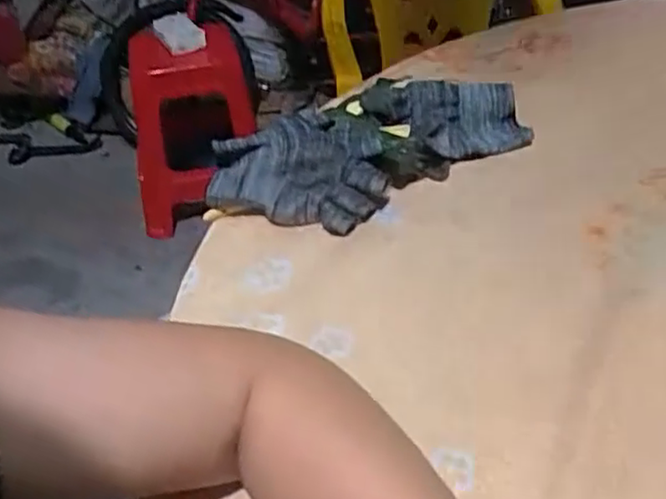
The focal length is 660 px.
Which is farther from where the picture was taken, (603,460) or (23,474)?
(603,460)

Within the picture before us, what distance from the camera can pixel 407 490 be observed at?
0.283 meters

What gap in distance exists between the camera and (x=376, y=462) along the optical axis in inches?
11.48

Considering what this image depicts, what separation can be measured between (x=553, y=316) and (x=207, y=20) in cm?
136.6

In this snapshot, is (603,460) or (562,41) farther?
(562,41)

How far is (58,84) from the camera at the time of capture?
1810mm

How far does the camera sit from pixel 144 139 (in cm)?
158.9

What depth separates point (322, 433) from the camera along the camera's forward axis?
29.8 cm

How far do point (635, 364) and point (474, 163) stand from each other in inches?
9.40

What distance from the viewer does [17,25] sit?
5.700 feet

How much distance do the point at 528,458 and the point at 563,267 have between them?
0.552ft

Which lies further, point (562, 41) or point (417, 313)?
point (562, 41)

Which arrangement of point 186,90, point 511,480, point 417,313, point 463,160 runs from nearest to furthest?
point 511,480
point 417,313
point 463,160
point 186,90

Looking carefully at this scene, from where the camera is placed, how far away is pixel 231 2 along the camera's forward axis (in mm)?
1597

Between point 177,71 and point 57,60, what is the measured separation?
53.6cm

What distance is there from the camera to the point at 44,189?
1764mm

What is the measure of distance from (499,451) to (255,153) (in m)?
0.284

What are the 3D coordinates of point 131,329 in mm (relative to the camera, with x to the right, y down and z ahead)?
(-92, 37, 299)

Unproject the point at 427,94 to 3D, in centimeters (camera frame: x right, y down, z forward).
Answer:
(8.6, -14.1, 59.6)

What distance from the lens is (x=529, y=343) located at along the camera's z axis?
429mm

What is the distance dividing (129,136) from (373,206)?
4.877 feet

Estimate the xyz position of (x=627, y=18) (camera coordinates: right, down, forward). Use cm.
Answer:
(37.7, -29.6, 84.3)

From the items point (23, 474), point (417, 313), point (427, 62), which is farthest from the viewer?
point (427, 62)
